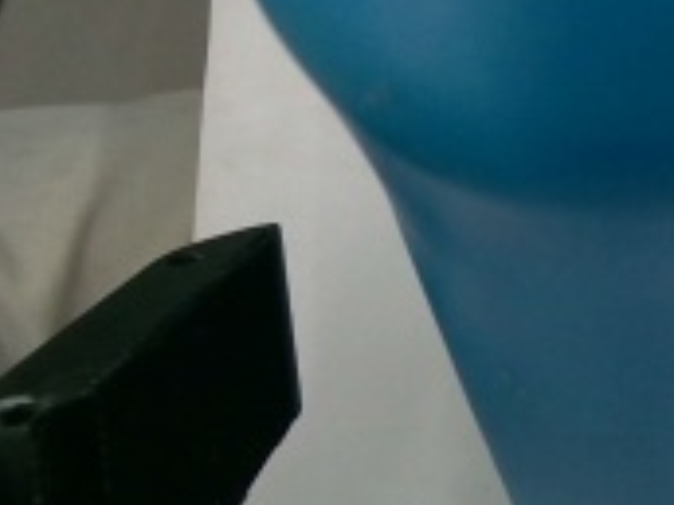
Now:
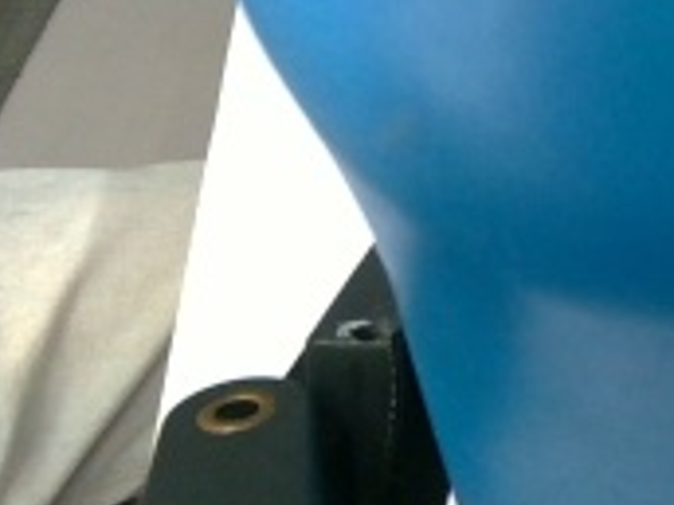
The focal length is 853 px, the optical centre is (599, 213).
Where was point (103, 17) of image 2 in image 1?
out of view
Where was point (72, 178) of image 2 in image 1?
[73, 114]
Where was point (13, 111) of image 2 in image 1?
out of view
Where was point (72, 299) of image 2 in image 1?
[87, 232]
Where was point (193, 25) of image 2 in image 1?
out of view
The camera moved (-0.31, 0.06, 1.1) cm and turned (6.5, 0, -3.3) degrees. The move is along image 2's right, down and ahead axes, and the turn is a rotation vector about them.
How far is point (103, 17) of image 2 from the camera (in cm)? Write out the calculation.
Match in image 1: out of view, so can't triangulate
Estimated depth ≈ 133.3 cm
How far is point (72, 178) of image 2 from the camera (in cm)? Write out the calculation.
Match in image 1: (73, 114)
Lens distortion: small
Corrected for the turn = (73, 114) rotated by (-6.5, 0, 3.3) degrees = (81, 181)
Disparity in x = 81 - 72 = 9 px, too small to triangulate
Estimated depth ≈ 40.7 cm
